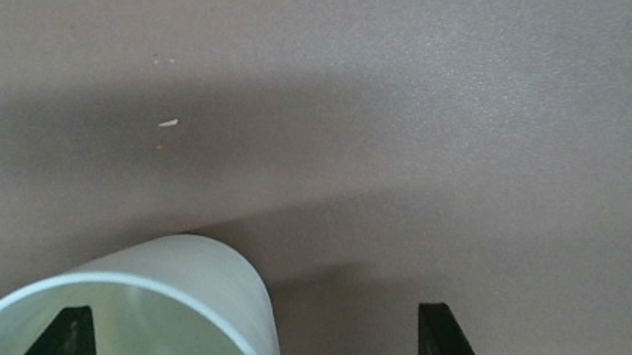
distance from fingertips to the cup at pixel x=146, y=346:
2 in
